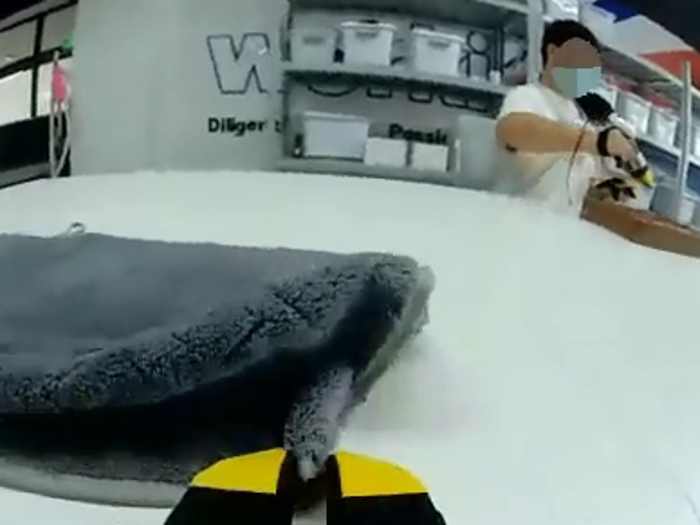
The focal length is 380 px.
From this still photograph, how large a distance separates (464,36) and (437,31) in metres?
0.21

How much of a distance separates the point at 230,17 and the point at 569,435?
9.776 feet

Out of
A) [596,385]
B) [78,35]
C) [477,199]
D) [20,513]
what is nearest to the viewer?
[20,513]

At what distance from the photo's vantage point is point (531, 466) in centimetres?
12.4

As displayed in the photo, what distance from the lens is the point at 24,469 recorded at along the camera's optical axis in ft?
0.27

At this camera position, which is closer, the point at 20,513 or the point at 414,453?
the point at 20,513

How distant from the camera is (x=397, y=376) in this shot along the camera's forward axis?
18.2 centimetres

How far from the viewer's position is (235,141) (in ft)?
8.48

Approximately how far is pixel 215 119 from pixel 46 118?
2.03 metres

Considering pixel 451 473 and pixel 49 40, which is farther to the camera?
pixel 49 40

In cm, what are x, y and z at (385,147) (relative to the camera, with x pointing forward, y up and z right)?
(222.3, 69.0, 22.3)

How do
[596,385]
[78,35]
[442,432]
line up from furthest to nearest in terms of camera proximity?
[78,35], [596,385], [442,432]

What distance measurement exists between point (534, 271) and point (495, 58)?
2.70m

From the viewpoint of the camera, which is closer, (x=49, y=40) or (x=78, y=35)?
(x=78, y=35)

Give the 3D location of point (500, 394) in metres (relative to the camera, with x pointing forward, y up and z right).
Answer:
(0.170, -0.063, 0.076)

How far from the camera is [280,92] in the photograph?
2.47 metres

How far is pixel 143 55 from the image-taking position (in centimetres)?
223.1

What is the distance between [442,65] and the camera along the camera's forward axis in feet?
6.21

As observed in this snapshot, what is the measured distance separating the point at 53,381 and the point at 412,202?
65.7 centimetres

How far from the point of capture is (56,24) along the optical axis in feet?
8.20

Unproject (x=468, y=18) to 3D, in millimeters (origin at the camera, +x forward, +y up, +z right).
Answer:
(2187, 1684, 881)

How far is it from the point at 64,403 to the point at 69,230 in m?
0.36

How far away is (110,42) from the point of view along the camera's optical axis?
2.13 m
